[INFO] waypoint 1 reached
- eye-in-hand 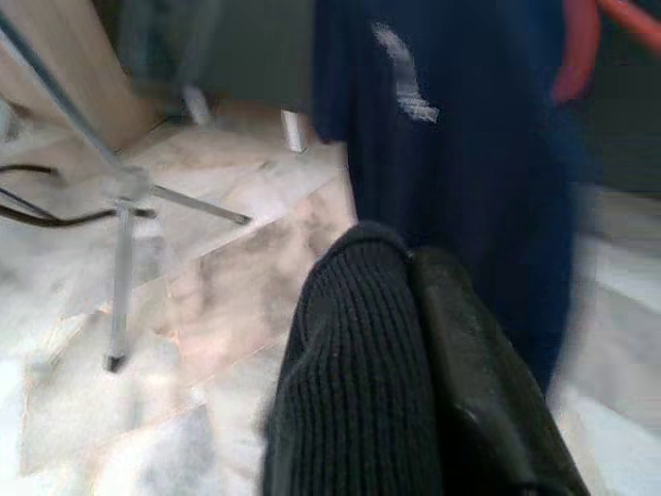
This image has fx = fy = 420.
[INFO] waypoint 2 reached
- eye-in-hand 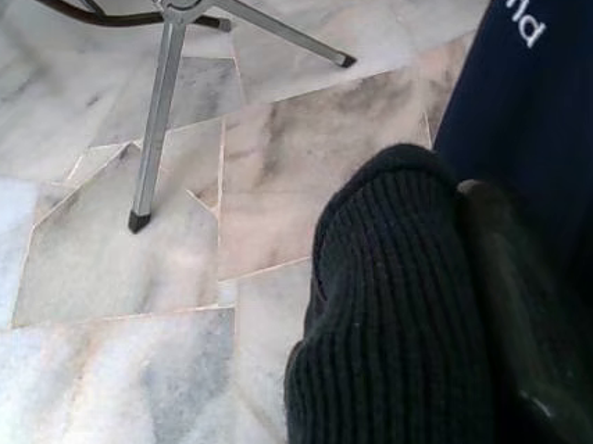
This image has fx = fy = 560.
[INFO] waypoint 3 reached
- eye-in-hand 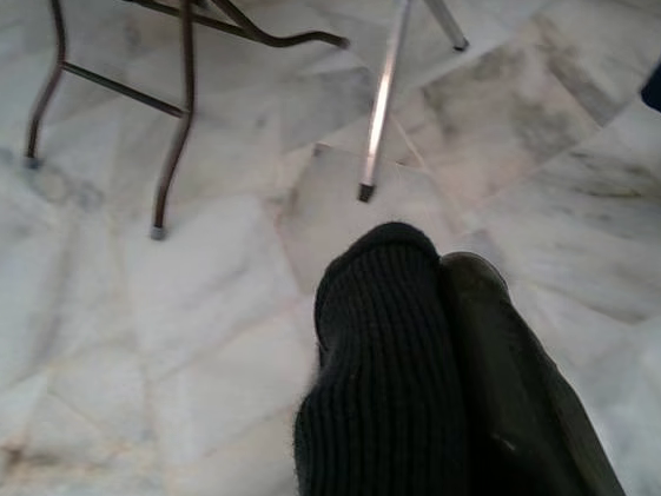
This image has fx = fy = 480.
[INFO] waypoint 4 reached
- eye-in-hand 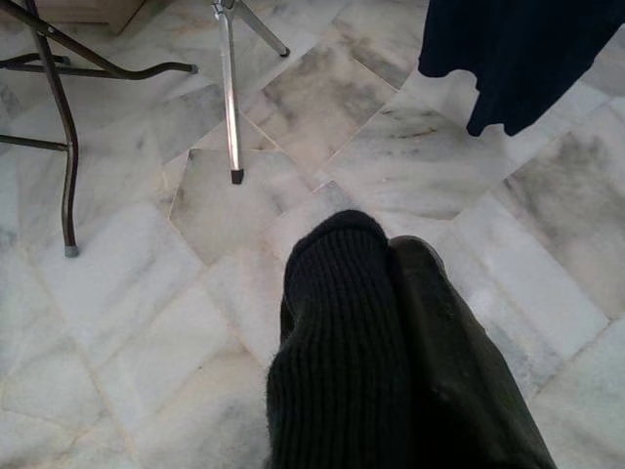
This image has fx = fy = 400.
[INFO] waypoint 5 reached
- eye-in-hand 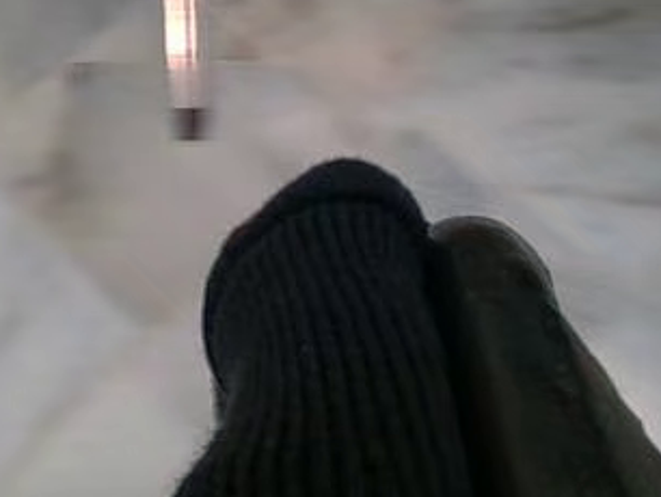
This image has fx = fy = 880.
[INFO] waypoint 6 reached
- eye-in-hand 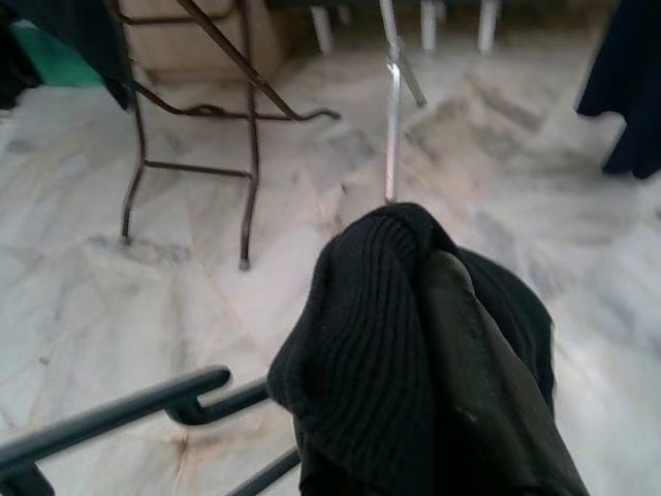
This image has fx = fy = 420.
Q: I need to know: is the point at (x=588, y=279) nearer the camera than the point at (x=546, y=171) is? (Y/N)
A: Y
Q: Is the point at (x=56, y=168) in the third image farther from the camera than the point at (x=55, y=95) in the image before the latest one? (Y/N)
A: Y
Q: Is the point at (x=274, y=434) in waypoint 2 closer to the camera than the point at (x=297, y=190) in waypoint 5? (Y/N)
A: N
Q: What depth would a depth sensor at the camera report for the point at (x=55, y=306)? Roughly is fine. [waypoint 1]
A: 97 centimeters
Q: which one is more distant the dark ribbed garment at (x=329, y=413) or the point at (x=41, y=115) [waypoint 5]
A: the point at (x=41, y=115)
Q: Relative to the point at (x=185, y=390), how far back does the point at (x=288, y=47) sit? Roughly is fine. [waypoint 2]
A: 26 centimeters
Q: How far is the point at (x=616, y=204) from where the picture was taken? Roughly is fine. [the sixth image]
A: 93 centimeters
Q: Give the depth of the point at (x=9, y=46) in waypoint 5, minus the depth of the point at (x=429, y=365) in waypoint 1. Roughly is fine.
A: 85 centimeters
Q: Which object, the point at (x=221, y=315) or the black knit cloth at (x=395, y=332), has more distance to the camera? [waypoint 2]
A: the point at (x=221, y=315)
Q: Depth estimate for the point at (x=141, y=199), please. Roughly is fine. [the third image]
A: 94 centimeters
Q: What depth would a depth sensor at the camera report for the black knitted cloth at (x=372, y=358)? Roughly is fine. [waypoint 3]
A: 6 centimeters
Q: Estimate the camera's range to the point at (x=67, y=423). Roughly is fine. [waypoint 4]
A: 69 centimeters
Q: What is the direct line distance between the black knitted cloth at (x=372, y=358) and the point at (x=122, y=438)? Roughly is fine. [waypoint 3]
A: 78 centimeters
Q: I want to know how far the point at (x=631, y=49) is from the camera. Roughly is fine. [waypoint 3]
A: 94 centimeters
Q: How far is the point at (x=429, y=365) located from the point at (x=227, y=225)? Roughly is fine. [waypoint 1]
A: 107 centimeters
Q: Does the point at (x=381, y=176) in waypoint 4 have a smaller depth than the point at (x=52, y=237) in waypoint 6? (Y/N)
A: Y
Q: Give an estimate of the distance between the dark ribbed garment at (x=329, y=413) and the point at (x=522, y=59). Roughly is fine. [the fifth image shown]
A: 87 centimeters
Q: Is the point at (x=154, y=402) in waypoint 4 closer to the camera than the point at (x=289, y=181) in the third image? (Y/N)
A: Y
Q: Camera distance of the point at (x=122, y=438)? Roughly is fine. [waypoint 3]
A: 72 centimeters
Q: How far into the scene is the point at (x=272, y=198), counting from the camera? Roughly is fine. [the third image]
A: 89 centimeters
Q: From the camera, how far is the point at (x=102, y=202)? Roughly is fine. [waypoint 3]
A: 95 centimeters
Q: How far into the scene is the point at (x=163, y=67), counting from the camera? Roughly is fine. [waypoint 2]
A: 74 centimeters
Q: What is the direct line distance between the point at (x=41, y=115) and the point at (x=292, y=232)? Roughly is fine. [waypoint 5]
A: 85 centimeters
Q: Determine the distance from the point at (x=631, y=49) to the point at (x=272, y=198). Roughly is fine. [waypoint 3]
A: 78 centimeters
